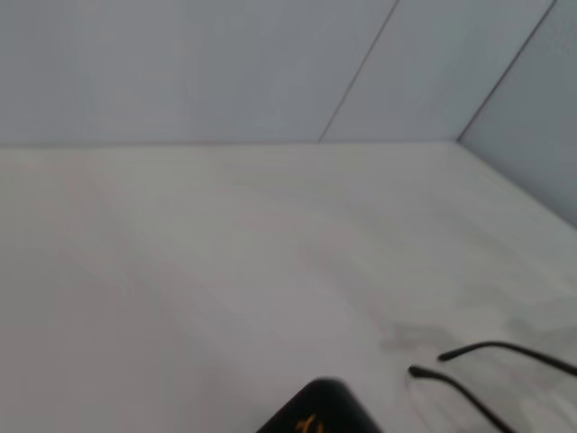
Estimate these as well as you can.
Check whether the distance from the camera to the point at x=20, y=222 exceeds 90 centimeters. No.
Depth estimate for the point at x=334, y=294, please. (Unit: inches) 17.8 inches from the camera.
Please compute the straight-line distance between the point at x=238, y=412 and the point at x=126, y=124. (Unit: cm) Best guess: 27.1 centimeters.
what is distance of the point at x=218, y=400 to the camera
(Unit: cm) 32.6 centimeters.
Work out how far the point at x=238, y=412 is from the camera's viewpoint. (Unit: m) The depth is 0.326 meters.
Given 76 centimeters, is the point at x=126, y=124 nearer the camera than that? Yes.
